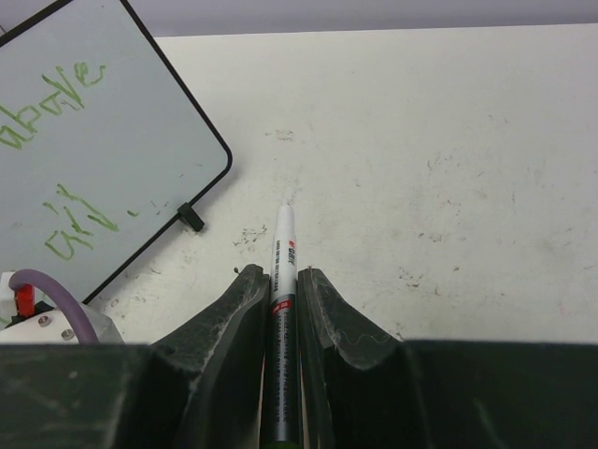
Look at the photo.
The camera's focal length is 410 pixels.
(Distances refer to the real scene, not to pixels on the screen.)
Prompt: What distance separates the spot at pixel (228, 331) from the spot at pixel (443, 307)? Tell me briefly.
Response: That's roughly 12.1 inches.

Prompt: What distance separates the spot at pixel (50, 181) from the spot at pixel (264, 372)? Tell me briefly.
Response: That's roughly 12.6 inches.

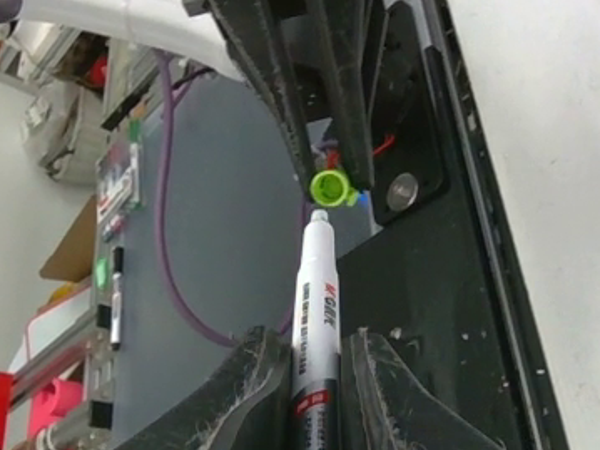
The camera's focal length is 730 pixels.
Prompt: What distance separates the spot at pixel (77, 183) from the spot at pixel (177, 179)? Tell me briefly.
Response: That's roughly 83.0 inches.

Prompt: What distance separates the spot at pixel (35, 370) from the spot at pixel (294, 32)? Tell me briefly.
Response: That's roughly 34.0 inches.

